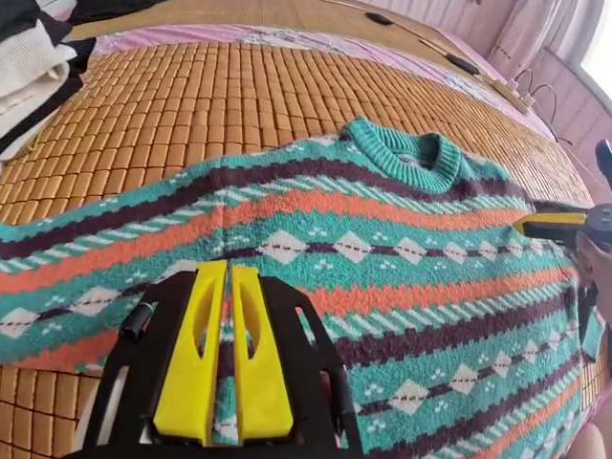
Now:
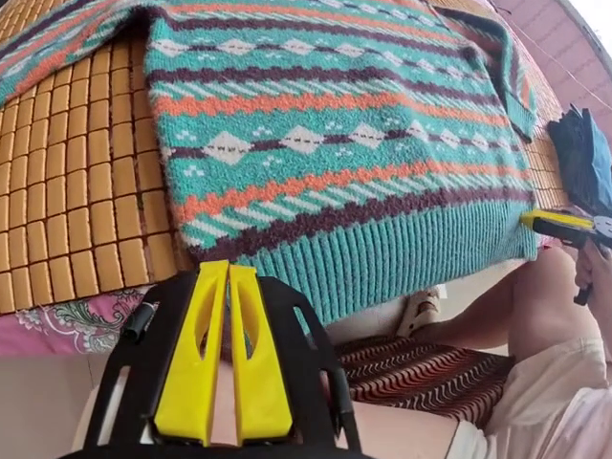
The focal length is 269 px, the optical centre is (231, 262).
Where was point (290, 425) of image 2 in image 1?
on the gripper
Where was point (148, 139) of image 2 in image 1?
out of view
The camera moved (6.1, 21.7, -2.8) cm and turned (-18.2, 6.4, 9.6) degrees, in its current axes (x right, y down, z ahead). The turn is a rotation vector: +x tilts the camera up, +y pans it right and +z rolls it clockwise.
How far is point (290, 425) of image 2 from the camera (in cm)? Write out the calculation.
Same point in image 1: it moves with the camera, so can't triangulate
Depth ~ 6.1 cm
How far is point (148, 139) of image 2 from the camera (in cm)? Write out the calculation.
Same point in image 1: out of view, so can't triangulate
Depth ~ 24.1 cm
